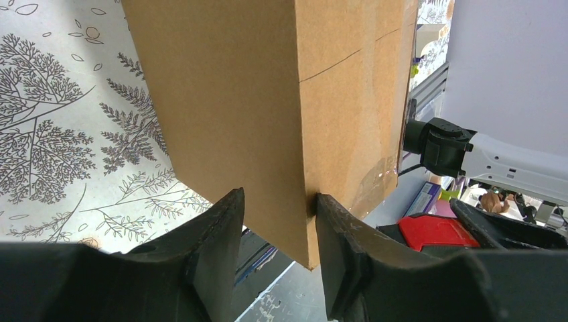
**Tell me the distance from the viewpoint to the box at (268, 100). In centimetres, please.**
13 centimetres or so.

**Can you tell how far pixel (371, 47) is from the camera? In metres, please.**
Roughly 0.14 metres.

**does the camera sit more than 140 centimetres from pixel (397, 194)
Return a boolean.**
false

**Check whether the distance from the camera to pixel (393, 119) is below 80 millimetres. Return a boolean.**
false

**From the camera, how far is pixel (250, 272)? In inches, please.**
The camera is 15 inches from pixel (250, 272).

